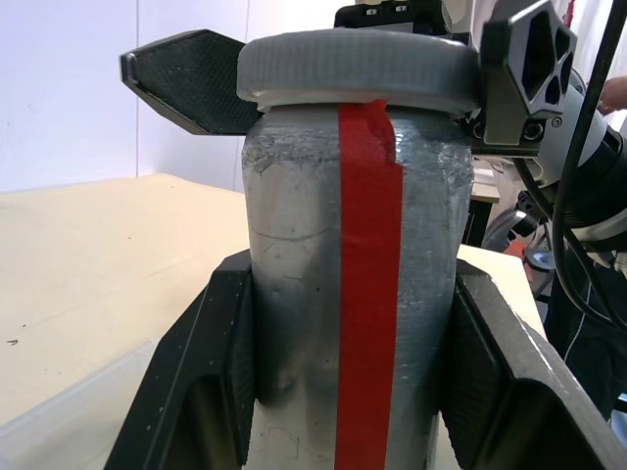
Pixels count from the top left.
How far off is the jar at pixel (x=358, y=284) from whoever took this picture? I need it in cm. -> Approximately 6.4 cm.
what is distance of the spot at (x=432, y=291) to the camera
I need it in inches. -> Approximately 2.6 in.
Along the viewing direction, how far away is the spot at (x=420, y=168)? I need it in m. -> Approximately 0.062 m.
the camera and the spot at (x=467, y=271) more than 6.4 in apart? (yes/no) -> No.
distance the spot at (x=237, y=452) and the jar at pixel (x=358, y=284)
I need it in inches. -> Approximately 1.4 in.
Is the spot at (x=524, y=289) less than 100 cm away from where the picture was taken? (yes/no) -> Yes.
